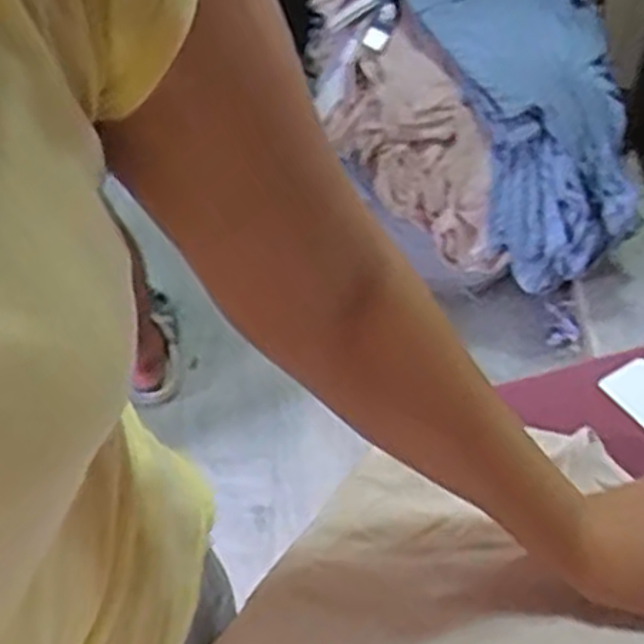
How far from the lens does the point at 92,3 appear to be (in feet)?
0.87

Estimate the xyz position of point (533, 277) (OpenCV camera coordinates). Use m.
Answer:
(0.360, -0.075, 1.521)

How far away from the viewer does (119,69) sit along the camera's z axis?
284 mm

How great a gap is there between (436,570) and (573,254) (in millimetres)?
1065

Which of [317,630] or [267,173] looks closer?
[267,173]

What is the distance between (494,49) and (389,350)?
3.518ft

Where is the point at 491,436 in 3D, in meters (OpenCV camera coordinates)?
(0.091, 0.061, 0.480)

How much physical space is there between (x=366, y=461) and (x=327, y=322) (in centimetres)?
22.2

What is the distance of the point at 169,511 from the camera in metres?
0.51

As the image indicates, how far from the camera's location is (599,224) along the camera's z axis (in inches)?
59.16

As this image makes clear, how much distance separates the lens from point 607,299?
1703 millimetres

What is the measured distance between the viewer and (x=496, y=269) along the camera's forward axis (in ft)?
5.07

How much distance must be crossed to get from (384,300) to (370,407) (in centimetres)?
5.9

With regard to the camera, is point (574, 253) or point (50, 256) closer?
point (50, 256)

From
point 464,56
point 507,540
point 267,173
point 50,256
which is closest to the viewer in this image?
point 50,256

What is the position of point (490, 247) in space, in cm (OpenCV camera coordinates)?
(28.6, -12.6, 151.6)

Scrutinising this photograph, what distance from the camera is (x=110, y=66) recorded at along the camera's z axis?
0.28m

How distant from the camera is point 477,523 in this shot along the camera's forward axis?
0.59m

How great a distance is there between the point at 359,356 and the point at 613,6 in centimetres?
142.9

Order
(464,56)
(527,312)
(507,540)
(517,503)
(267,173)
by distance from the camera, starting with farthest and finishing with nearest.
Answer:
1. (527,312)
2. (464,56)
3. (507,540)
4. (517,503)
5. (267,173)

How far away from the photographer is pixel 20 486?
11.05 inches

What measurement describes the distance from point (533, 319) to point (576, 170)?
40.7cm

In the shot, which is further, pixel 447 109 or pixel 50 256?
pixel 447 109
